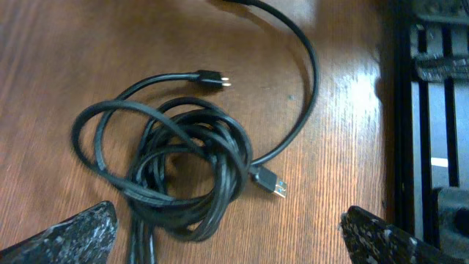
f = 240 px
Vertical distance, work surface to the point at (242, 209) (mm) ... 0
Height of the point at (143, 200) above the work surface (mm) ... 28
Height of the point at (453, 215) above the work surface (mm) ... 27
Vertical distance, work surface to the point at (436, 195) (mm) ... 24
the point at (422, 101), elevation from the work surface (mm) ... 18
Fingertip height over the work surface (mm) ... 96
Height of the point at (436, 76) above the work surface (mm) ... 24
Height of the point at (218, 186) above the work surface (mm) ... 46
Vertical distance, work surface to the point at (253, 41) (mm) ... 0
